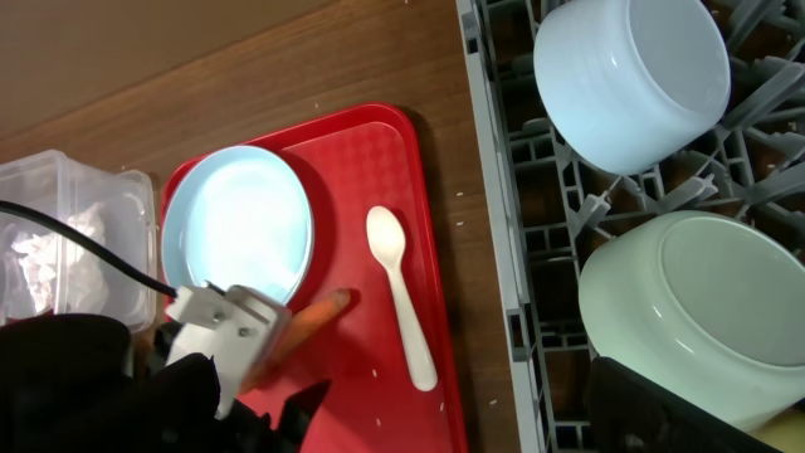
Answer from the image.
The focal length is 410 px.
**Question:** The dishwasher rack @ <562, 205>, left or right of the fingertips, and how much? Answer in inches.
**Answer:** 5.0 in right

**Question:** Would the gripper still be short of the plate @ <239, 218> after advancing 31 in in the direction it points?
**Answer:** no

**Question:** The gripper must shift which way to line up with the plate @ <239, 218>, left or right?
**Answer:** left

**Question:** how far in front of the tool tip is the carrot @ <322, 310>, along the approach
Answer in inches.
**Answer:** approximately 8.5 in

**Question:** The carrot @ <322, 310>, left of the hand or right of it?
**Answer:** left

